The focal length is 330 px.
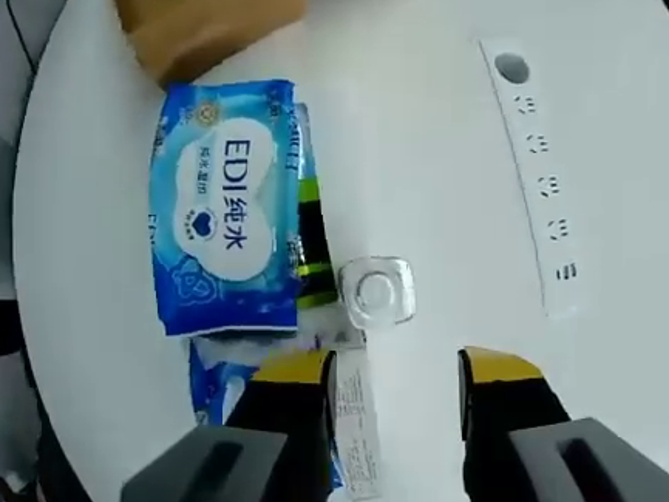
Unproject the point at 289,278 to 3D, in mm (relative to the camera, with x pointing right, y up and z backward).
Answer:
(-29, -18, -208)

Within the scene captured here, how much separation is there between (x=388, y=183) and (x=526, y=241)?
0.131 m

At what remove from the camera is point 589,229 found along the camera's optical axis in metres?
0.246

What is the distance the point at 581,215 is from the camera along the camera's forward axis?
0.246 metres

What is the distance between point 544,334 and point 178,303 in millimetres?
297

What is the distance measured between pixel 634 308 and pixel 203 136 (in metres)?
0.447

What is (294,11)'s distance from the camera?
0.777 ft

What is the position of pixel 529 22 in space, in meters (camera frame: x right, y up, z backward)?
(0.214, 0.262, -0.255)

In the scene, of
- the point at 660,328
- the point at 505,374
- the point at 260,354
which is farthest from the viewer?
the point at 660,328

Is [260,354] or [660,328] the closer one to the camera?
[260,354]

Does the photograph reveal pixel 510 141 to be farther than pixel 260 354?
Yes

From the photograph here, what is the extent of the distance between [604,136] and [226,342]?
0.412m

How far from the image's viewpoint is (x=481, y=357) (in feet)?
0.315

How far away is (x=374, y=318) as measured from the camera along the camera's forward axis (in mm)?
134

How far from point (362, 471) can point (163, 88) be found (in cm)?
33.3

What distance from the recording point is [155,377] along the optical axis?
24.3 centimetres

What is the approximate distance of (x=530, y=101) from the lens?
251 mm

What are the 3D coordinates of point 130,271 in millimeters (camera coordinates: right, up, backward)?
(-181, -23, -247)

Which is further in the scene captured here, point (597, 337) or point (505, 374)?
point (597, 337)

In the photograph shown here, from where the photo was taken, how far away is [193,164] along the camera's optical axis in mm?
210

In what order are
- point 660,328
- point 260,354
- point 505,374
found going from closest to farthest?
point 505,374, point 260,354, point 660,328

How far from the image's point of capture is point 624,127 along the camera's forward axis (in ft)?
0.821

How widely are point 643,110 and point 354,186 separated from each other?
1.326 ft
